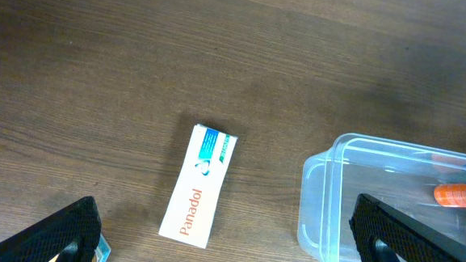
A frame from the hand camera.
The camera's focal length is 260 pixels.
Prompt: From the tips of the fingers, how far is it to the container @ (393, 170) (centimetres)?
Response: 33.7 centimetres

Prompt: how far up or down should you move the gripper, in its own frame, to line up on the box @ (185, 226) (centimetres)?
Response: down: 14.8 centimetres

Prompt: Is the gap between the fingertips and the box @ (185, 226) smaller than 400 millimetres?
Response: yes

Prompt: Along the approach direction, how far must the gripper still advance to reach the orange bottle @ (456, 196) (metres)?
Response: 0.168 metres

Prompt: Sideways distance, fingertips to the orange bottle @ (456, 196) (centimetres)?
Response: right: 27.4 centimetres

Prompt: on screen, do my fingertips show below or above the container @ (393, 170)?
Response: below

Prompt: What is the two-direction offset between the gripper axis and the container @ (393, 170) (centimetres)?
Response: right: 22.1 centimetres, down: 14.4 centimetres

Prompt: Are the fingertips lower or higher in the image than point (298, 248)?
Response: higher

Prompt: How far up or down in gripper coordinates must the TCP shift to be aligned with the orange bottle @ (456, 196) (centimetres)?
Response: down: 15.0 centimetres

